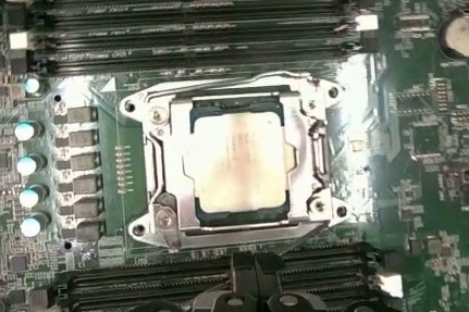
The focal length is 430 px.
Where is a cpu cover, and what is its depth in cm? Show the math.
Location: (168, 126)
Edges: (144, 166), (328, 153)
Apparent size = sqrt((328 - 144)^2 + (166 - 153)^2) = 184 px
Actual size ≈ 8.3 cm
Distance = focal length * actual size / apparent size = 430 * 8.3 / 184 = 19.4 cm
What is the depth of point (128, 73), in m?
0.20
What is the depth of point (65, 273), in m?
0.19
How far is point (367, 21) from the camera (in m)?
0.19
